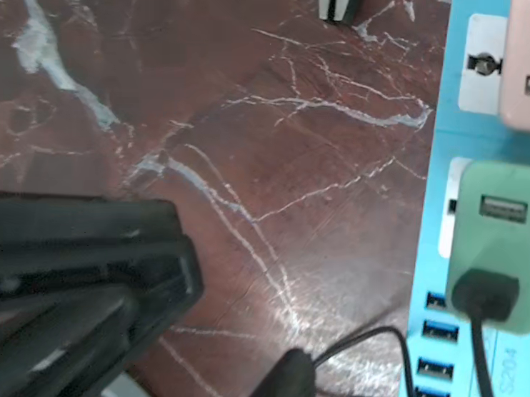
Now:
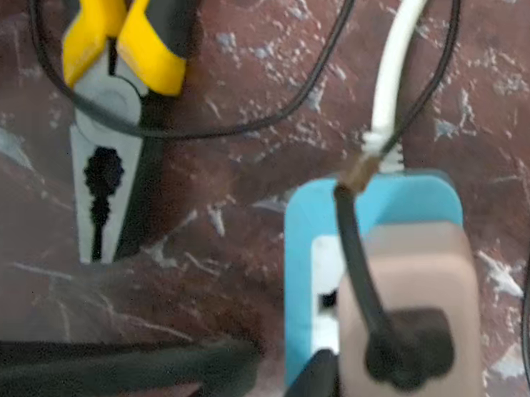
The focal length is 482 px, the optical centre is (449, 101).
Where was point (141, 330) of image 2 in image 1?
[348, 86]
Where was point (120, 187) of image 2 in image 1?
out of view
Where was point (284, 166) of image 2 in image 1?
out of view
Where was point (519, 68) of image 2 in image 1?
out of view
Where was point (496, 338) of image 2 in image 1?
out of view
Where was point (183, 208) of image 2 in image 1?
out of view
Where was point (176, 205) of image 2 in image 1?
out of view
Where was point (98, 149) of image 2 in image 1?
out of view
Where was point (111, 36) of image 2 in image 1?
out of view
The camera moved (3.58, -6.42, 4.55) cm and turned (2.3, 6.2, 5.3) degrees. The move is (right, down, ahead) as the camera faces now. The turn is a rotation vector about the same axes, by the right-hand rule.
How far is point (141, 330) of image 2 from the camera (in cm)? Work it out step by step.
Same point in image 1: (348, 86)
Lens distortion: small, but non-square pixels can throw off triangulation
Depth by eye ≈ 16.1 cm
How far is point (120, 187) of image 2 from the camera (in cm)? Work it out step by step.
Same point in image 1: out of view, so can't triangulate
Depth by eye ≈ 14.9 cm
